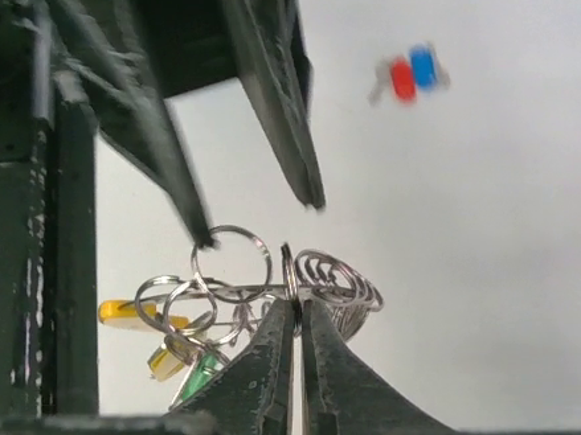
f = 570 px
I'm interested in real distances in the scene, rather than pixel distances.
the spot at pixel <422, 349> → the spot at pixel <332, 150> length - 0.192 metres
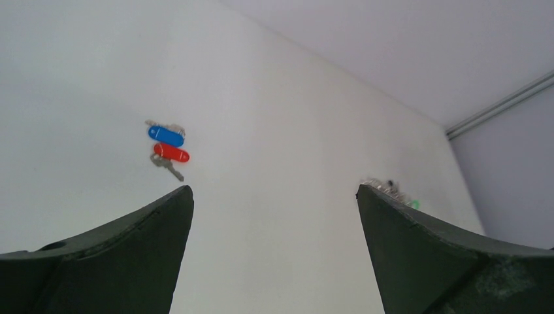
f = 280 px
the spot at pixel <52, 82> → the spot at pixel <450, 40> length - 0.806 metres
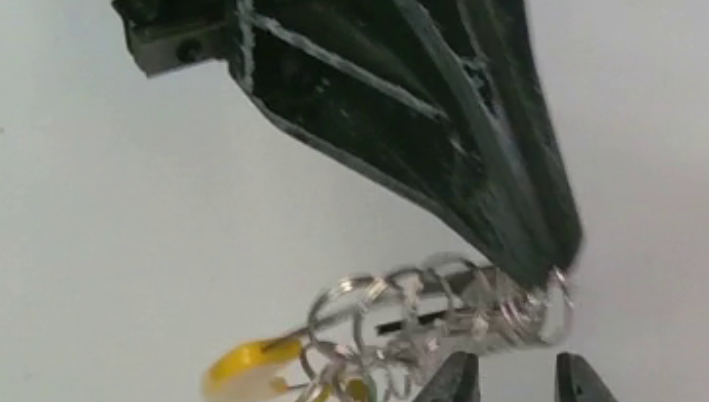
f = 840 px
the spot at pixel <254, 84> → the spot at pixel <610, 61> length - 0.461 metres
